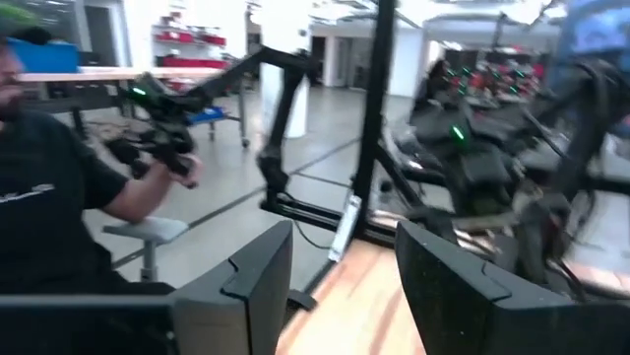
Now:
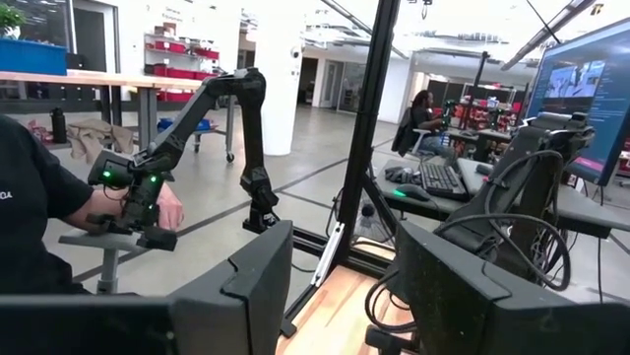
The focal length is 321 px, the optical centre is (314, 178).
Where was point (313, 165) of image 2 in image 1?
[328, 144]
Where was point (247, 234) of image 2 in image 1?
[266, 215]
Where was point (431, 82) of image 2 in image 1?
[446, 50]
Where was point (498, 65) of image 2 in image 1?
[517, 27]
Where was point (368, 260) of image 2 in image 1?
[387, 233]
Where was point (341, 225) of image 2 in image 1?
[357, 200]
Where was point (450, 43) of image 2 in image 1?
[465, 8]
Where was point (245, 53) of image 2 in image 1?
[253, 37]
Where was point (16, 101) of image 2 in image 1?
[37, 102]
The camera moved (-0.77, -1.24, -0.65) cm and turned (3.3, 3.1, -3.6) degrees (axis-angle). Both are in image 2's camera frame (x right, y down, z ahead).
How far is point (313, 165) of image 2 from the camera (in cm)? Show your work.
Match in image 1: (328, 144)
Lens distortion: small
Corrected for the turn = (328, 144) rotated by (-3.3, -3.1, 3.6) degrees = (312, 163)
Shift in y = 163 - 165 = -2 px, too small to triangulate
Depth ≈ 504.2 cm
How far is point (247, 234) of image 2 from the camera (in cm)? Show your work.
Match in image 1: (266, 215)
Lens distortion: small
Corrected for the turn = (266, 215) rotated by (-3.3, -3.1, 3.6) degrees = (245, 231)
Shift in y = 231 - 234 = -3 px, too small to triangulate
Depth ≈ 275.0 cm
